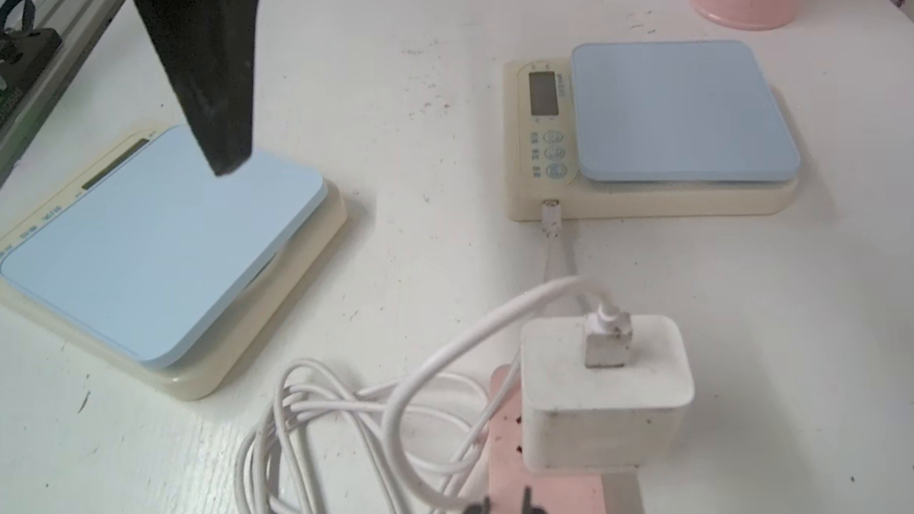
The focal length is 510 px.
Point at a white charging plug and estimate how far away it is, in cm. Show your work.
Pixel: (599, 412)
Edges: (522, 394), (694, 390)
Size in pixels = √((694 - 522)² + (394 - 390)²) = 172 px
True size ≈ 5.4 cm
Distance from the camera = focal length × true size / size in pixels = 510 × 5.4 / 172 = 16.0 cm
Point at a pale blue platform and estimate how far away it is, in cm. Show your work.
Pixel: (681, 117)
Edges: (575, 111), (779, 111)
Size in pixels = 779 - 575 = 204 px
True size ≈ 12.4 cm
Distance from the camera = focal length × true size / size in pixels = 510 × 12.4 / 204 = 31.0 cm
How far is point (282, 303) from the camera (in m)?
0.285
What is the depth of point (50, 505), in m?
0.226
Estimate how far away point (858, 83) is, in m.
0.386
